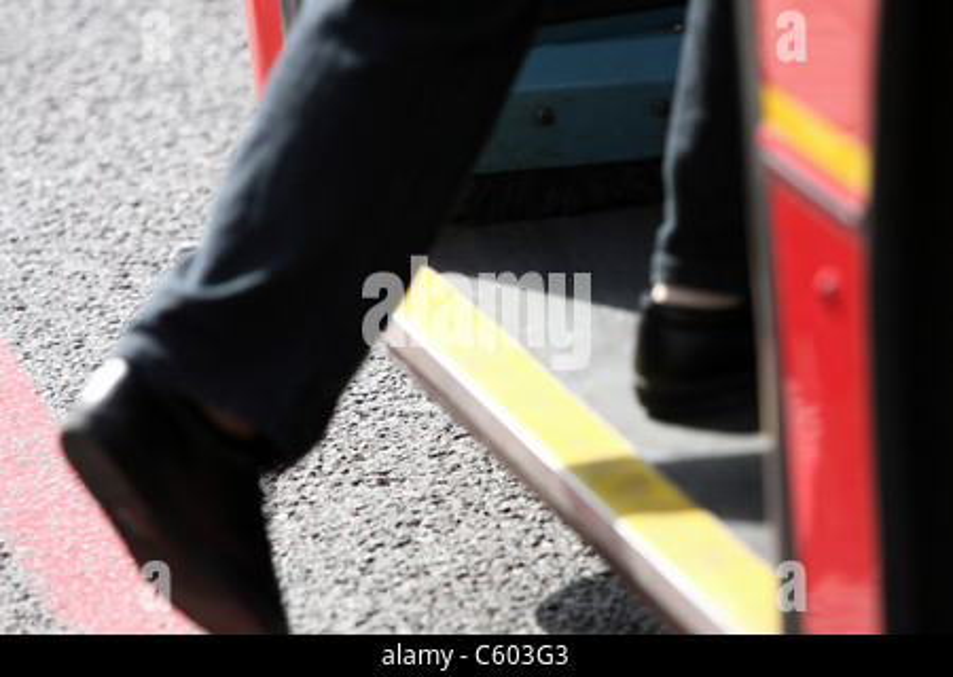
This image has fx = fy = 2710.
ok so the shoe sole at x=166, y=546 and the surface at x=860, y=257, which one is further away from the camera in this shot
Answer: The shoe sole at x=166, y=546
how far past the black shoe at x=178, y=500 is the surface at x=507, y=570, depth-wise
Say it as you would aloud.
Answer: One foot
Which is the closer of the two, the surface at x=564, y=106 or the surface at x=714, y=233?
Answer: The surface at x=714, y=233
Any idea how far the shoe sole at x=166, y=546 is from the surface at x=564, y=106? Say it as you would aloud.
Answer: Three feet
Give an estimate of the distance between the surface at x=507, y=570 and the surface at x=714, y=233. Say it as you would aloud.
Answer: One foot
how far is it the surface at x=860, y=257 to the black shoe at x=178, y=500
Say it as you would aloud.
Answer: Two feet
